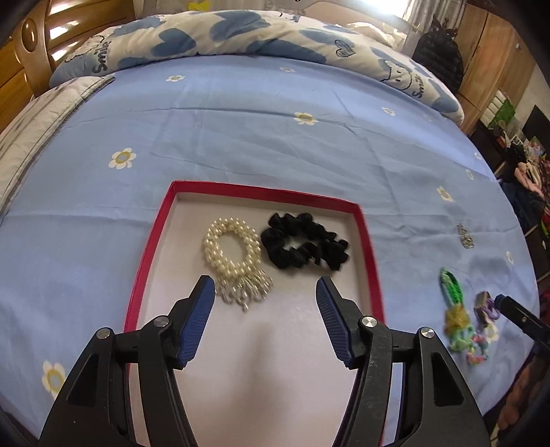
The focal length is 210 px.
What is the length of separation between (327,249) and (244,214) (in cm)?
9.4

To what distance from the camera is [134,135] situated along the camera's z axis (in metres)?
0.280

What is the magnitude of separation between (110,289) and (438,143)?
2.735 ft

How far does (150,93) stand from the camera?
36.1 centimetres

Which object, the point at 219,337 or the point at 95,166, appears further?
the point at 95,166

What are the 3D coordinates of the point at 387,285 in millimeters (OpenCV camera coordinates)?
(139, 67, 206)

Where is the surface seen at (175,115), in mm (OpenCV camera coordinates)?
(-160, -197, 317)

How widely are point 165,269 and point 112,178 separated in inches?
6.44

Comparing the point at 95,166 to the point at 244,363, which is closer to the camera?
the point at 244,363

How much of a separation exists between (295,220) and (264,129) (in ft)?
0.626

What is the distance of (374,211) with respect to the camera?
0.261m

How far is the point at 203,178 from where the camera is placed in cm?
25.2

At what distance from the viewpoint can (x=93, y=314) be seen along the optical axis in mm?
141

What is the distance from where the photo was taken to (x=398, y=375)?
146mm

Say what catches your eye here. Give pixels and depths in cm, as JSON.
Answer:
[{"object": "red tray", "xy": [368, 247], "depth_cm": 20.1}]

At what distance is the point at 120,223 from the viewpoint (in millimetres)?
201

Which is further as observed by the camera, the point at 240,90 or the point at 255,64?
the point at 255,64

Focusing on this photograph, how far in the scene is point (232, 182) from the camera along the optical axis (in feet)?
0.837
